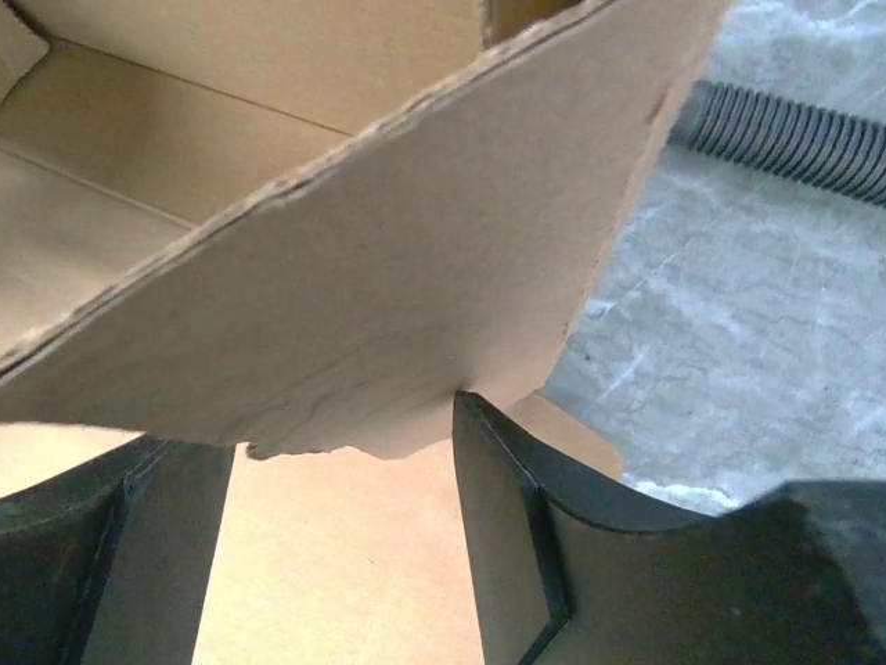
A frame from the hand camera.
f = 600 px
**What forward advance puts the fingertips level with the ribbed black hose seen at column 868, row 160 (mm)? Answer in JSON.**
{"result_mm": 88}

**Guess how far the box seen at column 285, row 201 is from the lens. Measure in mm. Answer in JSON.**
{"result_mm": 61}

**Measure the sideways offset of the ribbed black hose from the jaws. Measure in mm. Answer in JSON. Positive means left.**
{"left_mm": -171}

